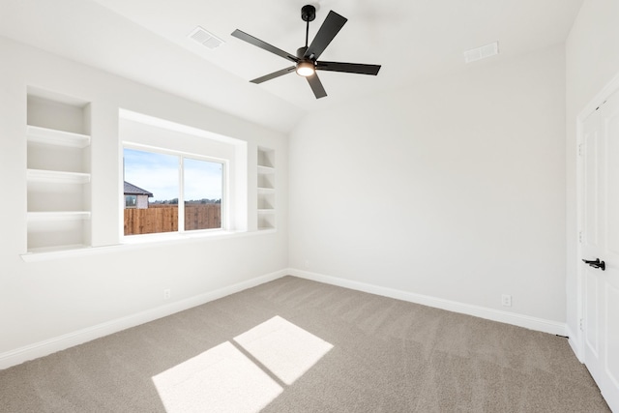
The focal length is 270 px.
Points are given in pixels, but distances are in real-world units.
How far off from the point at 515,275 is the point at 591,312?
944mm

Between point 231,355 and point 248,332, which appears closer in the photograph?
point 231,355

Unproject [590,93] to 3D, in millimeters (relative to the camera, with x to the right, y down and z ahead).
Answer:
(2241, -902, 2115)

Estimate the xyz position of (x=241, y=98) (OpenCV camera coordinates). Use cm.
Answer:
(-100, -159, 388)

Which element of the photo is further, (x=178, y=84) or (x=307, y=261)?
(x=307, y=261)

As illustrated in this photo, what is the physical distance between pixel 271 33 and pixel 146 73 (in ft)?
4.97

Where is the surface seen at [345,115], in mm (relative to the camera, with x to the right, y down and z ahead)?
(599, -1502, 4383)

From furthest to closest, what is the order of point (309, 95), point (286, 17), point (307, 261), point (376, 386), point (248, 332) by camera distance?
point (307, 261) → point (309, 95) → point (248, 332) → point (286, 17) → point (376, 386)

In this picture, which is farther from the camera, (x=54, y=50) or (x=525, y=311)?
(x=525, y=311)

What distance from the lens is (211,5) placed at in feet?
7.47

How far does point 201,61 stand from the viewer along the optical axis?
10.3 feet

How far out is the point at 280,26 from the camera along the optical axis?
2.55 m

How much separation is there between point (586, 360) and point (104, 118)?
16.5ft

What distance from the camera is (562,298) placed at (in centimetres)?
280

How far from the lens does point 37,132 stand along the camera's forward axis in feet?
8.17

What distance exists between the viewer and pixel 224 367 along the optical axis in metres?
2.29

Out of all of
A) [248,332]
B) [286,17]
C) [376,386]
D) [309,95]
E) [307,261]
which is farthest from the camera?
[307,261]

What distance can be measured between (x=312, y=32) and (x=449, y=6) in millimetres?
1217

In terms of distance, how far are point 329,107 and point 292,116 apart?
26.9 inches

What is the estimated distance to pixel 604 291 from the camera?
189 cm

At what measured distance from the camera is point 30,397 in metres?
1.91

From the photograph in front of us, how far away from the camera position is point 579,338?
234cm

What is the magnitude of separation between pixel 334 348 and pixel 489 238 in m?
2.26
